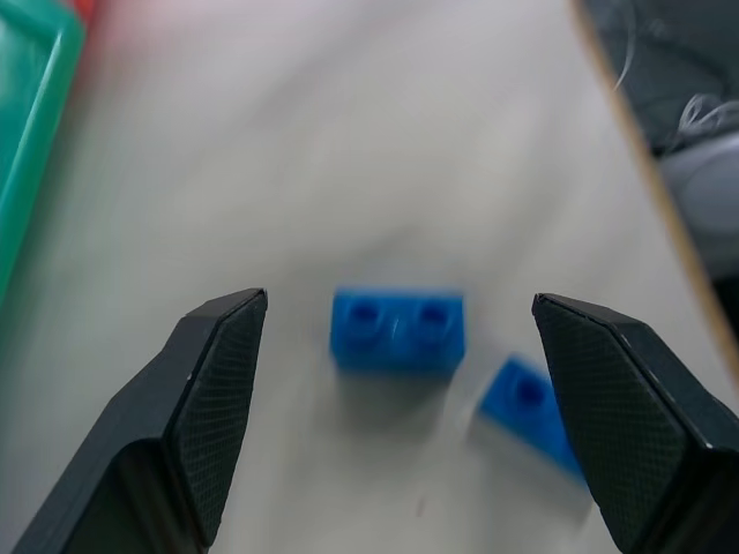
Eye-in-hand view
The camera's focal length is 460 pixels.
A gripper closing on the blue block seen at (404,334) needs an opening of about 2 centimetres.
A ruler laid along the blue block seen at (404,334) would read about 3 centimetres.
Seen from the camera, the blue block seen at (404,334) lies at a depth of 12 centimetres.
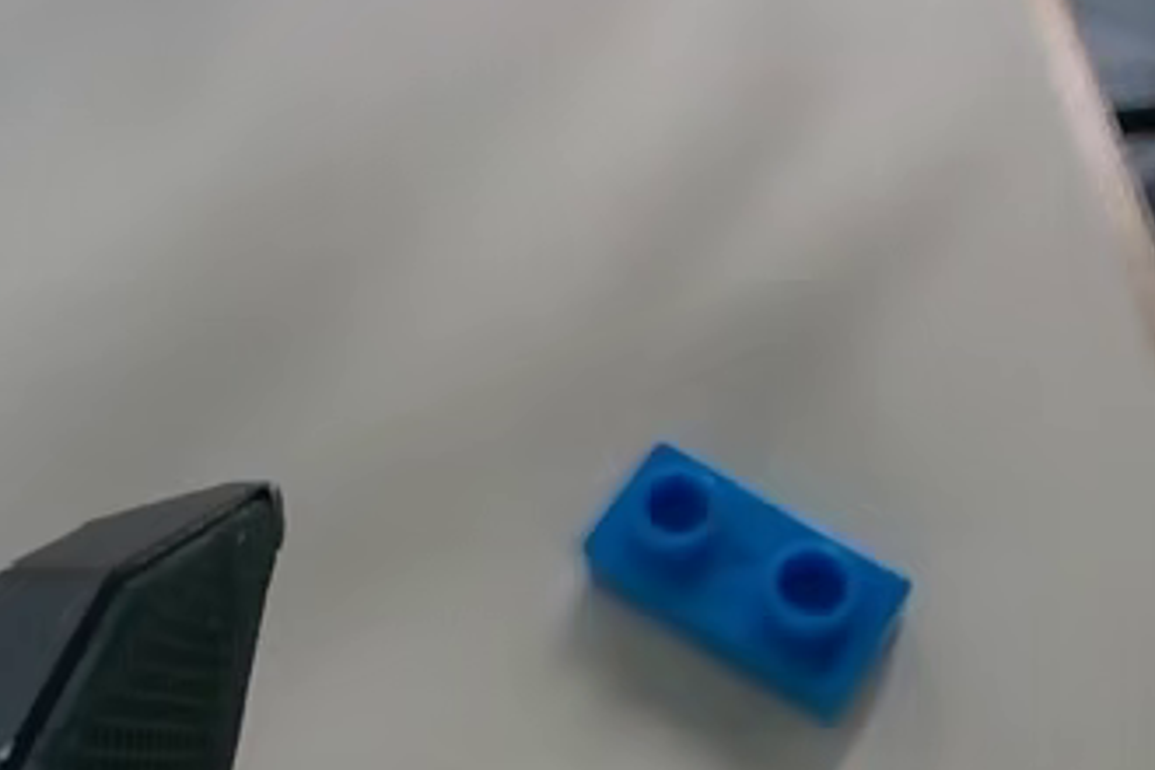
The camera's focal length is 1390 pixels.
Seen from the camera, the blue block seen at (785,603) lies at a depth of 14 centimetres.
